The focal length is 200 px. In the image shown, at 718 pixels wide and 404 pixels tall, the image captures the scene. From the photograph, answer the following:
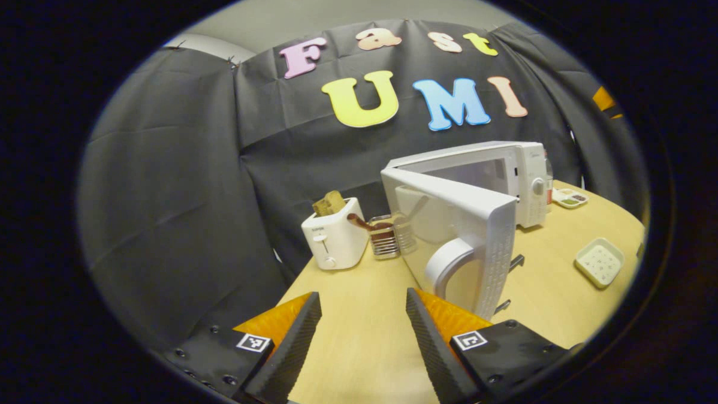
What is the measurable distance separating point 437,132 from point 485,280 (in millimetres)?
846

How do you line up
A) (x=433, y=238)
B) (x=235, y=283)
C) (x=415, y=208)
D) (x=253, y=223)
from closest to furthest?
(x=433, y=238) → (x=415, y=208) → (x=235, y=283) → (x=253, y=223)

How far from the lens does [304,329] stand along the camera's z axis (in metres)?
0.089

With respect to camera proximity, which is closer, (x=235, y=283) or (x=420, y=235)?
(x=420, y=235)

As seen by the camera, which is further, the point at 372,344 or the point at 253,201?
the point at 253,201

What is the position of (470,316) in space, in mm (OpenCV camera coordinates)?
(68, 78, 82)

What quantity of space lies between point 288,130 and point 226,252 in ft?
2.211

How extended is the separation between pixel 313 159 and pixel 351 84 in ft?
1.556

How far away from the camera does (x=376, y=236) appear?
1.714 ft

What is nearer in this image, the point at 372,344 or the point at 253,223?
the point at 372,344

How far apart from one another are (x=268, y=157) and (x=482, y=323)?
0.948m

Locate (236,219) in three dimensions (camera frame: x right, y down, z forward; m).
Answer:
(-0.535, 0.083, 0.710)

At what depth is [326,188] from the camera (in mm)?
833

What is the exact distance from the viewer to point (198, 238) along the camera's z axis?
1.754 ft

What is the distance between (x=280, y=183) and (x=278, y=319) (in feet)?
2.742

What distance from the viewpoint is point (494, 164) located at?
1.367 feet

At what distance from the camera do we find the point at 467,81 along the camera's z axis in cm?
70.9

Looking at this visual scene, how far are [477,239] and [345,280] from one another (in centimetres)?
42.5

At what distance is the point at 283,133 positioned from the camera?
2.627 ft

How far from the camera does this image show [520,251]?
32.6 cm

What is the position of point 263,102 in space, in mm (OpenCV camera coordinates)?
(-501, -595, 788)

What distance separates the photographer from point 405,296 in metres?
0.355

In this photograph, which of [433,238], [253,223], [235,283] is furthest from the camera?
[253,223]
